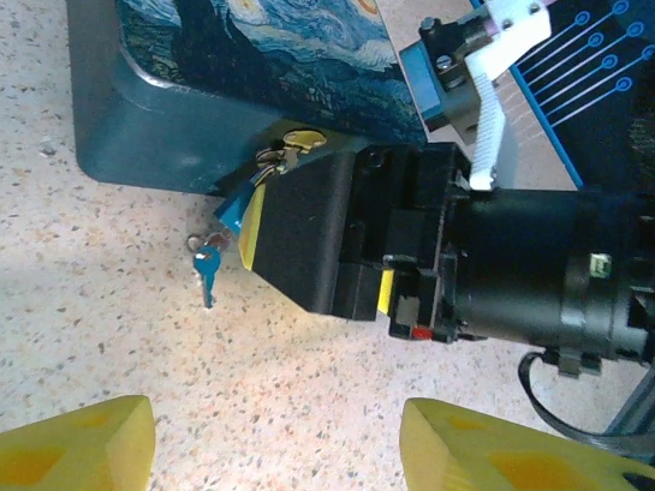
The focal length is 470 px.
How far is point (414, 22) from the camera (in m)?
0.525
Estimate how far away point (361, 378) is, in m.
0.264
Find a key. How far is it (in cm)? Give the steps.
Position in the image: (207, 261)
Endpoints: (207, 245), (207, 307)
Apparent size = 307 - 245 = 62 px
Actual size ~ 3.1 cm
Depth = focal length * actual size / apparent size = 470 * 3.1 / 62 = 23.5 cm
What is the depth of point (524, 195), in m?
0.162
